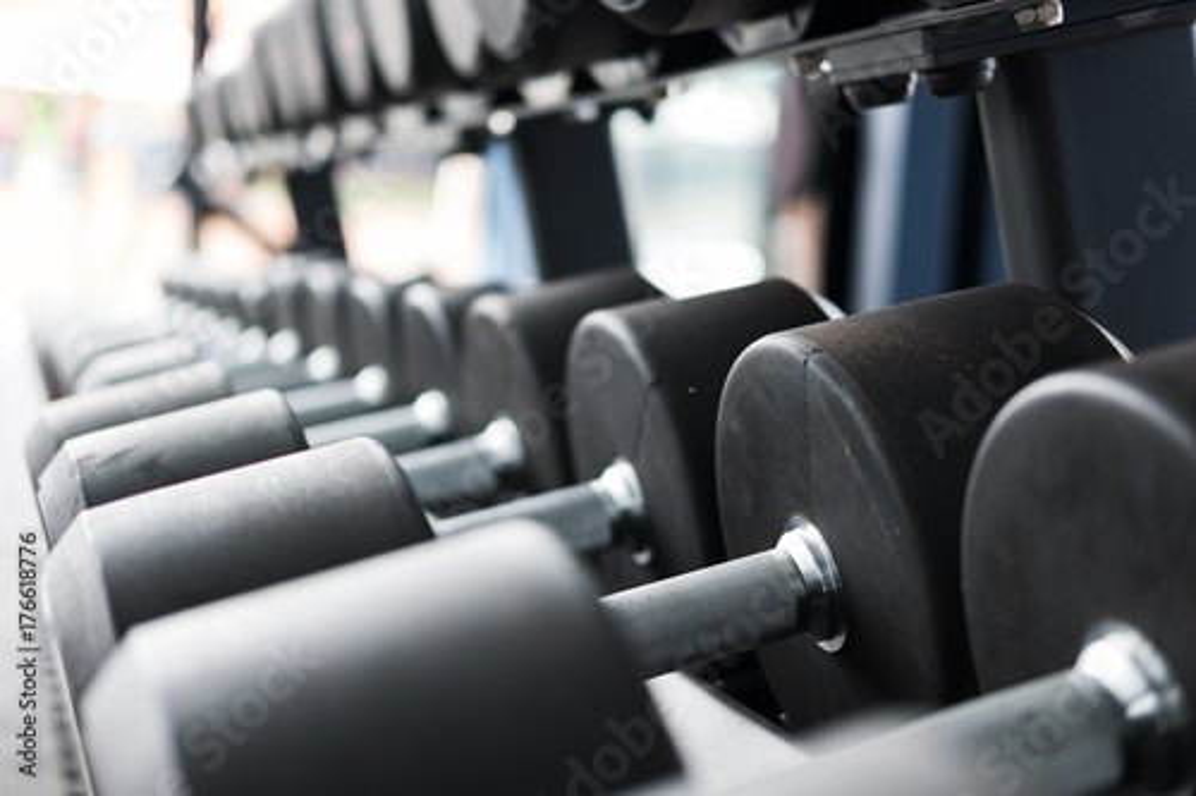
**Question:** Can you estimate how long the rubber coated dumbbell head at <881, 472> is, in mm? Leave out the unit.
**Answer:** 171

**Question:** Planning a pinch grasp: is the metal handle at <735, 605> narrower than the 80 mm finger gap?
**Answer:** Yes.

